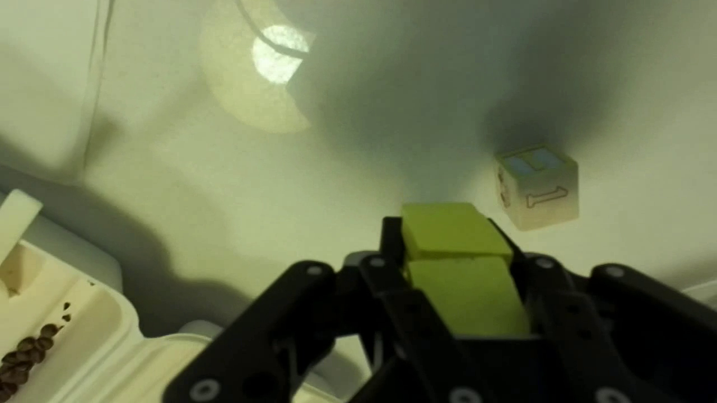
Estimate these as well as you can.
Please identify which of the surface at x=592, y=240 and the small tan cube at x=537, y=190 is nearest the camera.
the small tan cube at x=537, y=190
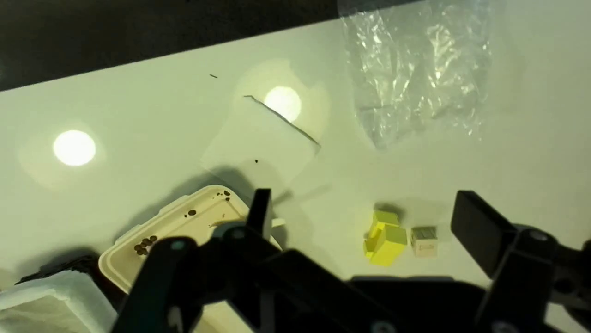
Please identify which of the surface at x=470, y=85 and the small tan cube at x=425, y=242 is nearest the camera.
the surface at x=470, y=85
